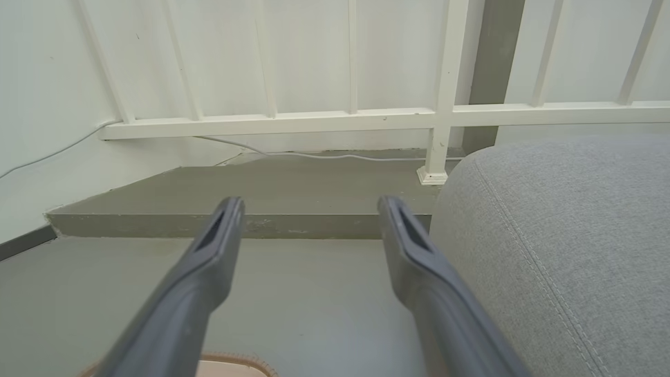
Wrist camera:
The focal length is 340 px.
Q: the depth at the spot at (x=554, y=194)? Round it.
A: 0.36 m
Q: Say the depth of the spot at (x=285, y=336). Round it.
A: 0.60 m
Q: Which is the more distant of the spot at (x=368, y=177) and the spot at (x=500, y=205)?
A: the spot at (x=368, y=177)
Q: Is the spot at (x=306, y=219) located more distant from the camera compared to the spot at (x=299, y=75)? Reply YES or NO.
A: NO
Q: how far away is the spot at (x=368, y=252) from the camera in this shot
Round it.
A: 0.77 m
